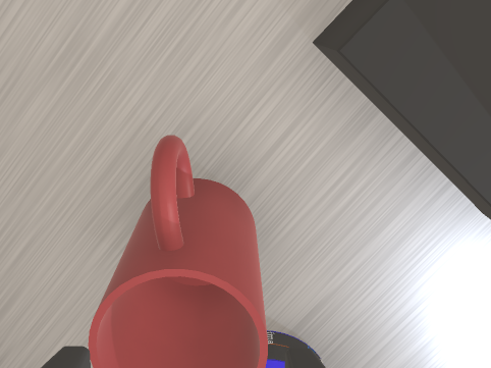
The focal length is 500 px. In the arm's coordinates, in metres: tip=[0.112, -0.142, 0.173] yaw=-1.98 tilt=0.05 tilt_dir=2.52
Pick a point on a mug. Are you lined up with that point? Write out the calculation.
Mug: pixel (181, 316)
Going straight down, the gripper lands at: (209, 201)
Offset right in the image ~ -0.012 m
Offset up in the image ~ -0.052 m
Image right, in the arm's axes = (cos(yaw), sin(yaw)) = (cos(-1.98), sin(-1.98)) = (-0.398, -0.917)
Image up, in the arm's axes = (-sin(yaw), cos(yaw)) = (0.917, -0.398)
Move = offset right * image right + offset up * image up = -0.012 * (-0.398, -0.917) + (-0.052) * (0.917, -0.398) = (-0.043, 0.032) m
Goal = tip + move = (0.112, -0.142) + (-0.043, 0.032) = (0.069, -0.110) m
Distance to move = sqrt((-0.043)**2 + 0.032**2) = 0.054 m
Lined up (within 0.02 m)? 0.054 >= 0.02, so no
